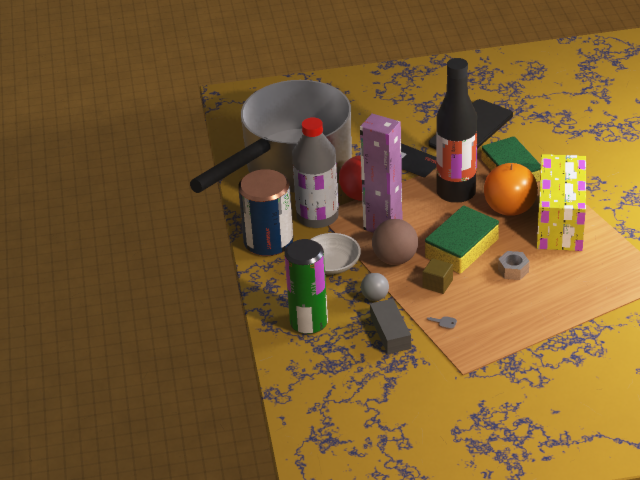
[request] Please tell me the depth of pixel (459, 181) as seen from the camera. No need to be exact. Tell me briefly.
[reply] Roughly 8ft.
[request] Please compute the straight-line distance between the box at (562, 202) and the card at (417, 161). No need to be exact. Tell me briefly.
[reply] I'd say 1ft.
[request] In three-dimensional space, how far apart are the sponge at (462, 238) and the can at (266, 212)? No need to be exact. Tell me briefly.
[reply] roughly 1ft
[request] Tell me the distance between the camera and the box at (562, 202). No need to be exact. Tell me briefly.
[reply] The depth is 8ft.
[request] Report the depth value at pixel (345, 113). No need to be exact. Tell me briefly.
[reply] Roughly 8ft from the viewpoint.
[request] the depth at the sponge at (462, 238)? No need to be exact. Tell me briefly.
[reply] Approximately 8ft.
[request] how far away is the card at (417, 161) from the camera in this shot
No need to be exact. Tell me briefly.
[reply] Estimated at 8ft.
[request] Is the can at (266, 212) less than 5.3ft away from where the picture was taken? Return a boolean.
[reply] false
